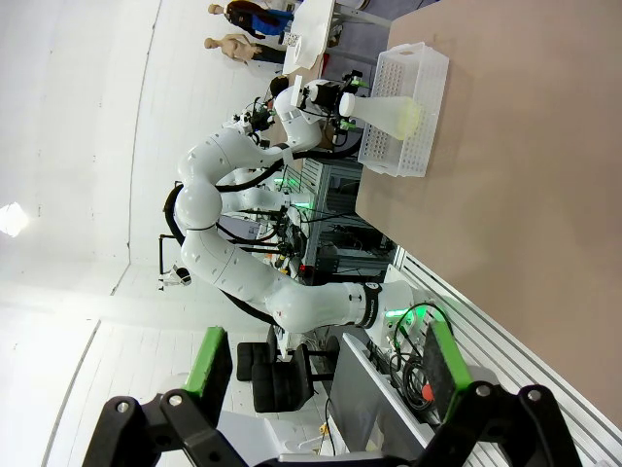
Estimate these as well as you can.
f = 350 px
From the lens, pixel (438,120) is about sixty-seven centimetres away.
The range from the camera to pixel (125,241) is four hundred fifty-two centimetres.
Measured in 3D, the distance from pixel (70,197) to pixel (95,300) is one hundred fifty-eight centimetres.
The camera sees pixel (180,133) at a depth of four hundred thirty-three centimetres.
